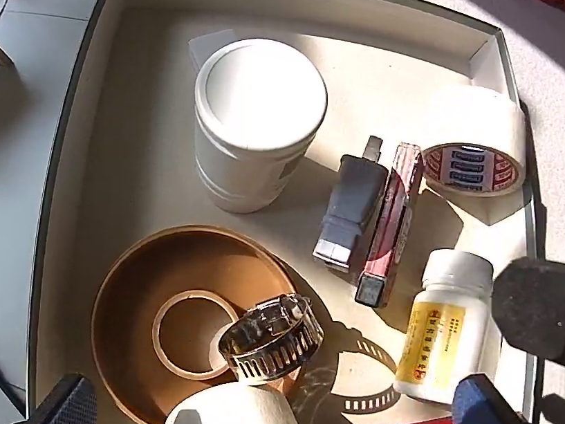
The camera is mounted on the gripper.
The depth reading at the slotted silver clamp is 0.128 meters.
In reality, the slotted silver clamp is 0.032 meters wide.
